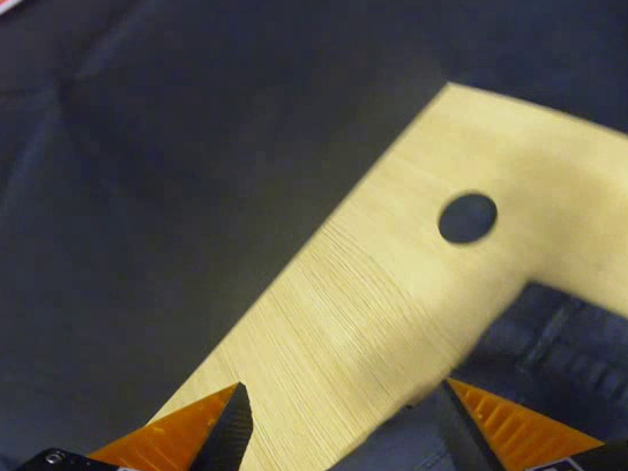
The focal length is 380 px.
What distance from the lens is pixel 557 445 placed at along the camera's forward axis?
75mm

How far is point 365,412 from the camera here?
0.785 ft

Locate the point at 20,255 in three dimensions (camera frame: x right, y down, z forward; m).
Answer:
(-0.278, 0.022, 0.267)

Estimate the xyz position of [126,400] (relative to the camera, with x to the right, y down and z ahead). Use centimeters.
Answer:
(-25.5, 24.9, 40.6)

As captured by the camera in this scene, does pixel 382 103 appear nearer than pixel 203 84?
No

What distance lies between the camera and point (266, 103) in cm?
31.5

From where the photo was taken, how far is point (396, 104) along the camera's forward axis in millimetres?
375

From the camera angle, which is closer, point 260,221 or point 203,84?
point 203,84

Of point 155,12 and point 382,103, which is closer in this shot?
point 155,12

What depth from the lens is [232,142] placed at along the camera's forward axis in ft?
1.057

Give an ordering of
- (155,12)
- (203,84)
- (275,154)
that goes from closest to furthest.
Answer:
(155,12) → (203,84) → (275,154)

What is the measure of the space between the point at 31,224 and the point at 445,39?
1.566ft

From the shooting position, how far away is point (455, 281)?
0.252 meters

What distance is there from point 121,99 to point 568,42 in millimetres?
466

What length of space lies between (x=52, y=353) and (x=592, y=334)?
0.503 m

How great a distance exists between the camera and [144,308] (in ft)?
1.195

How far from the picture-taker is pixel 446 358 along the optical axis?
0.224 meters

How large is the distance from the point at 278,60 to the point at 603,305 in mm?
329

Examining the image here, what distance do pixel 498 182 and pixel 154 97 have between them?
29.1 cm

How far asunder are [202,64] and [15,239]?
245 millimetres

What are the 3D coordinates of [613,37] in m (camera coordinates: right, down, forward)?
(0.334, -0.256, 0.252)

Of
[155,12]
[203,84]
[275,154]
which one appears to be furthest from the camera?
[275,154]

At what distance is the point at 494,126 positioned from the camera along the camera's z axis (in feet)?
0.983
